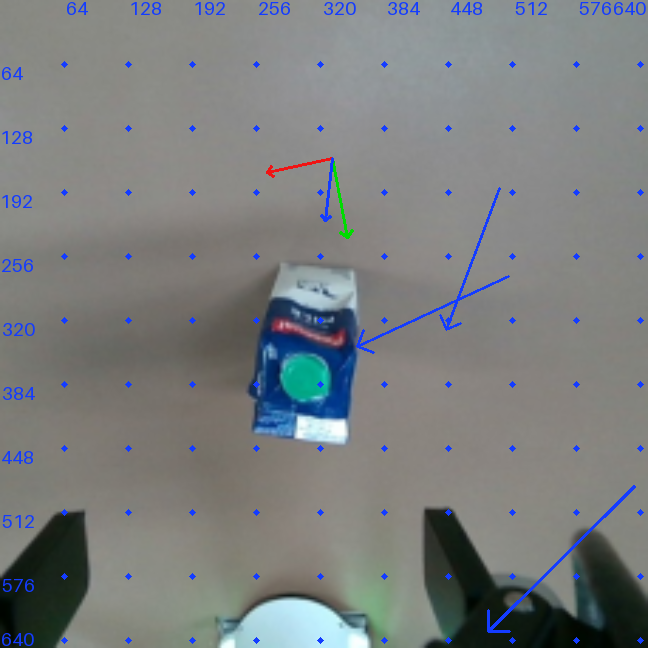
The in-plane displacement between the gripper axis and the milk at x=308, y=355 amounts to 2.3 centimeters to the right and 0.3 centimeters up.
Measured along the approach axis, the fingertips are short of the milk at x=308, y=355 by 23.1 centimeters.
